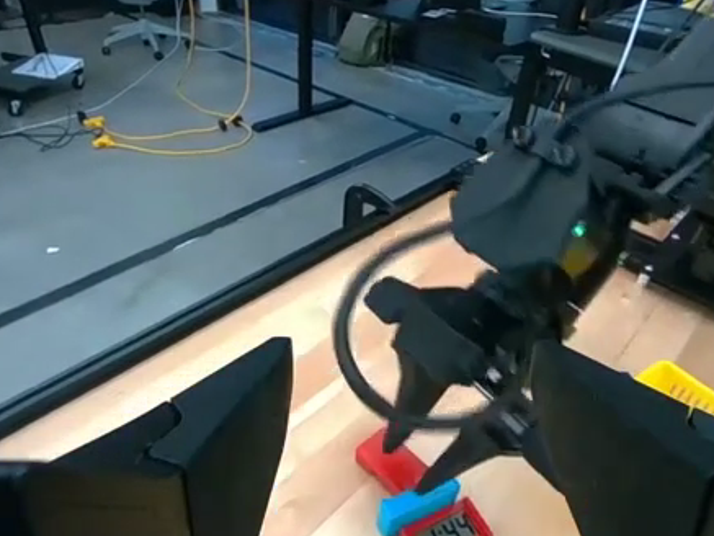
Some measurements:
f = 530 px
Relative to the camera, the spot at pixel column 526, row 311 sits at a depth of 30 centimetres.
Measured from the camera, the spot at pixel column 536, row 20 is 215 centimetres away.
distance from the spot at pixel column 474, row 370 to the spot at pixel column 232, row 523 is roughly 22 centimetres
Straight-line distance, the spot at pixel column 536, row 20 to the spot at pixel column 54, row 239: 218 centimetres.
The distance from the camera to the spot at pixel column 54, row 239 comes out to 218 centimetres.
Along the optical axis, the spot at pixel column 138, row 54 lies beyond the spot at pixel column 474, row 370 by 391 centimetres.
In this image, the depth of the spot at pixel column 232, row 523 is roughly 7 centimetres.
